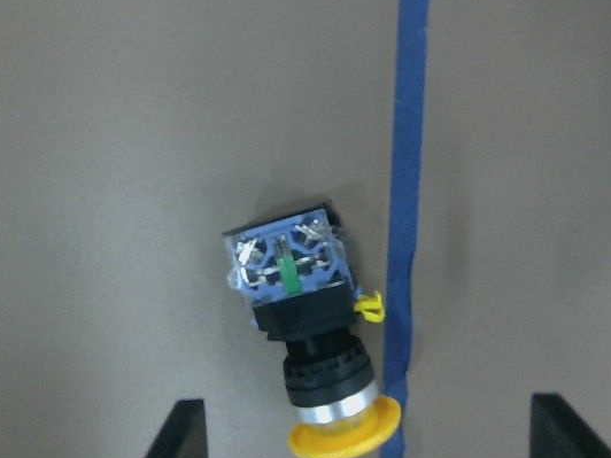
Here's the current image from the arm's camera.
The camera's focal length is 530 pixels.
Query: The button near (299, 331) and pixel (163, 274): which is further from the camera?
Result: Pixel (163, 274).
Query: which is deeper pixel (326, 47) or pixel (140, 372)
Result: Pixel (140, 372).
Query: Estimate the distance between the camera and pixel (400, 55). [cm] Round it. Write numbers in words.
Result: Seventeen centimetres.
